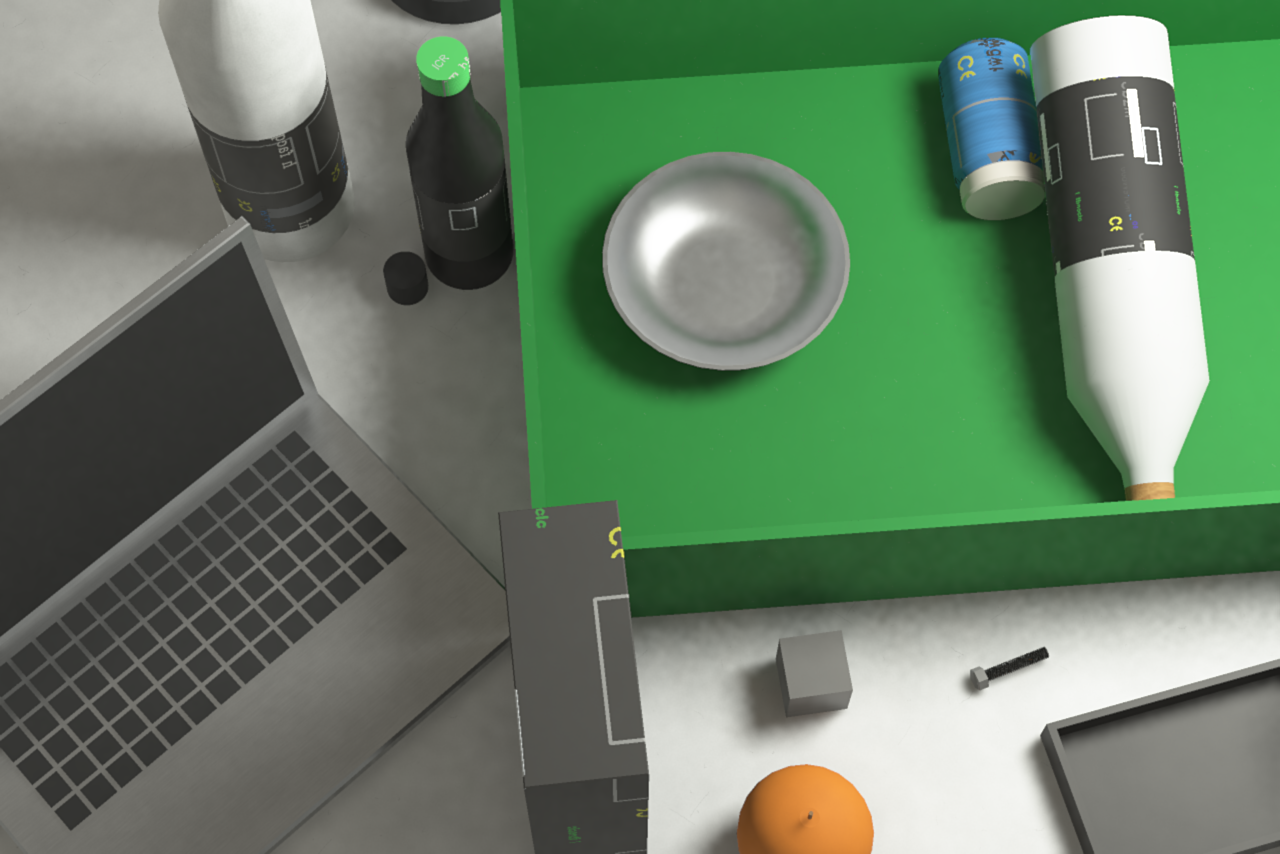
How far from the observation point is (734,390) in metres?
1.449

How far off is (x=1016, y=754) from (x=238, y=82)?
2.016 ft

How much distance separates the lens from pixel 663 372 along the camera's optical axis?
1454mm

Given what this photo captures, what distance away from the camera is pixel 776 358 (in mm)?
1419

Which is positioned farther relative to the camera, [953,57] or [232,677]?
[953,57]

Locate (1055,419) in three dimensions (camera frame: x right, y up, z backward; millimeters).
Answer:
(270, 5, -1441)

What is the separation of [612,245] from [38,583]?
42.2 cm

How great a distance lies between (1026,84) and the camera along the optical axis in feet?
4.872

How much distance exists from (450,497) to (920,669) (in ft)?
1.038

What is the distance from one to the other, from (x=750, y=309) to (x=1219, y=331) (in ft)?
1.018

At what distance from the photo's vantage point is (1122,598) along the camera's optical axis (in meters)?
1.394

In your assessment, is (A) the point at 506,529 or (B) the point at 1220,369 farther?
(B) the point at 1220,369

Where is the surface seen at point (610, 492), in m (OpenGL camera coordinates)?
(-0.019, -0.042, -1.419)

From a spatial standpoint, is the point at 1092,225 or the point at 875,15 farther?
the point at 875,15

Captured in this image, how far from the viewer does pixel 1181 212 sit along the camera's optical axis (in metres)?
1.396

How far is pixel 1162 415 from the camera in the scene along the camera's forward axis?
136.8 centimetres

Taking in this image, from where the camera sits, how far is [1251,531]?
1.332 m

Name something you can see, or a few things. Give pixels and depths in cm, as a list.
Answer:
- bolt (1006, 667): 136.6 cm
